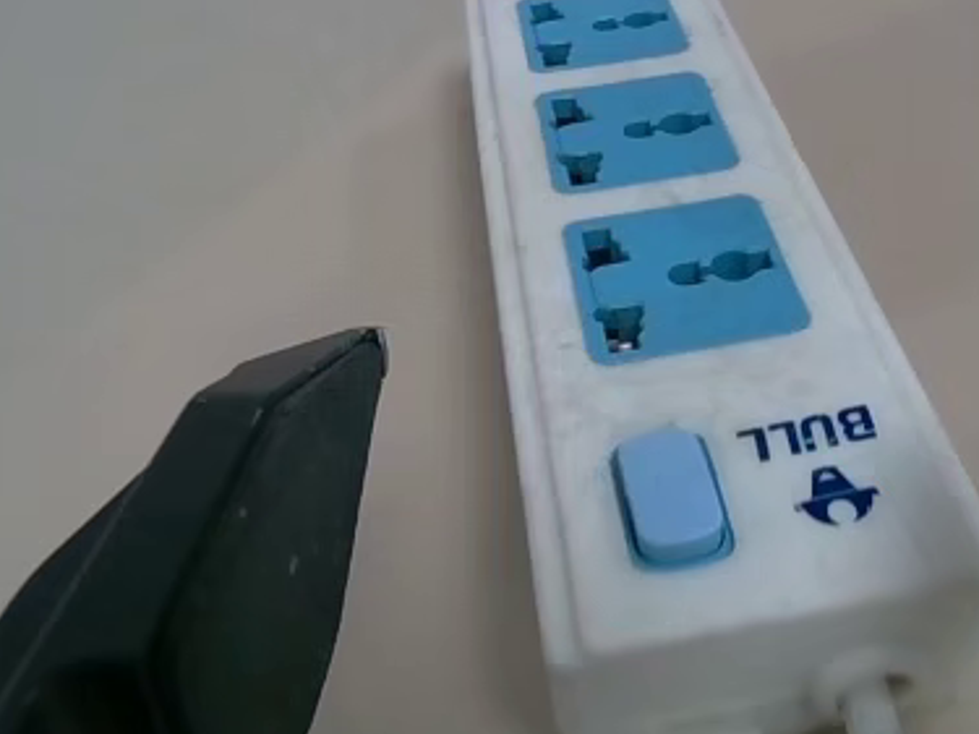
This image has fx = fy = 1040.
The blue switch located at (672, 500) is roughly 1.2 cm across.
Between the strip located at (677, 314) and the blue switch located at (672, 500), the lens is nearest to the blue switch.
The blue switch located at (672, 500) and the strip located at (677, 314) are 3.5 cm apart.
